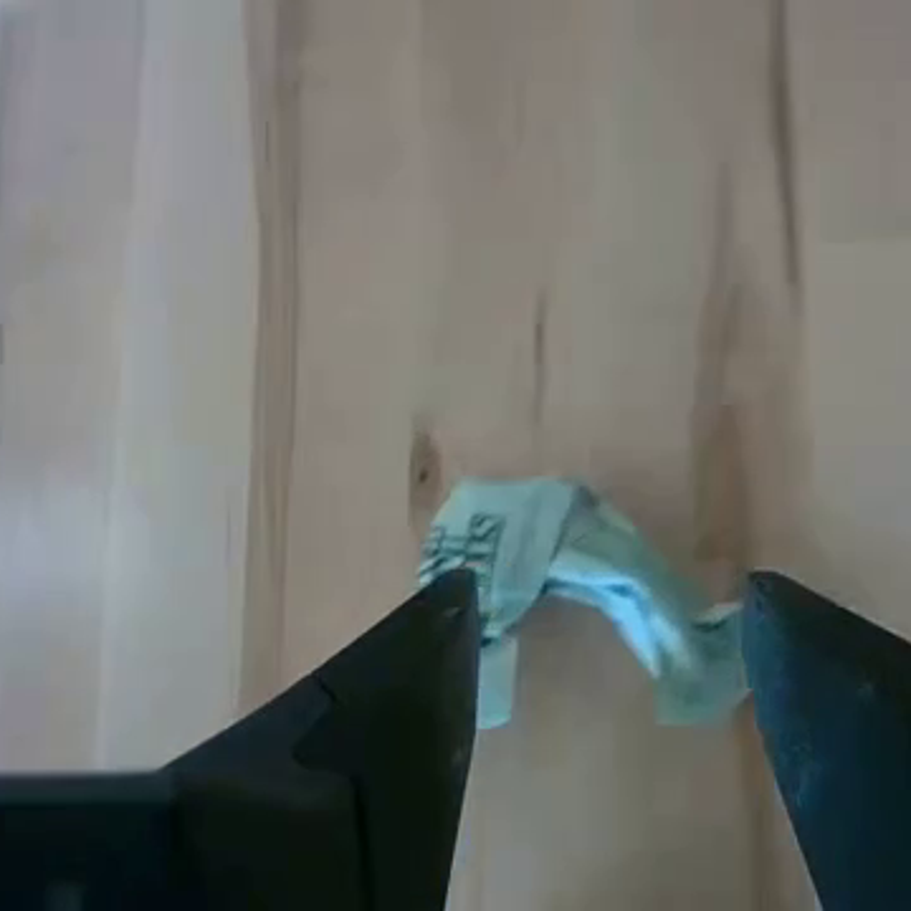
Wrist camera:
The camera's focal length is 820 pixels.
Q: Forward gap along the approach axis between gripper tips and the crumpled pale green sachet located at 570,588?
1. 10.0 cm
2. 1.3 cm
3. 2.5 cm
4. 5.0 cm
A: 4
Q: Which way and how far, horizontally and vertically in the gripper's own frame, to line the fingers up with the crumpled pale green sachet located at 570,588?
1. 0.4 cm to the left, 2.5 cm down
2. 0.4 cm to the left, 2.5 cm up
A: 1
